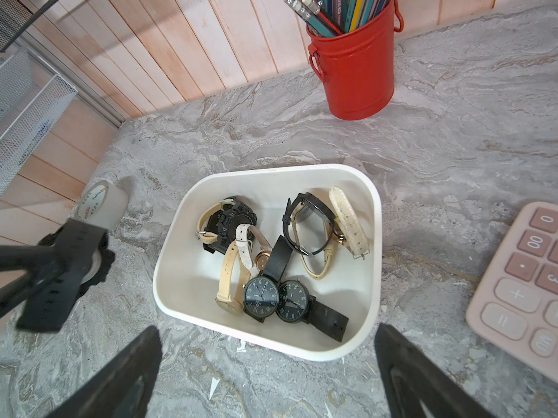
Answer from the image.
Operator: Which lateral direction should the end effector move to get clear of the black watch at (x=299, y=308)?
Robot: left
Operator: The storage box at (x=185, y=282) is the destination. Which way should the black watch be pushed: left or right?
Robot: left
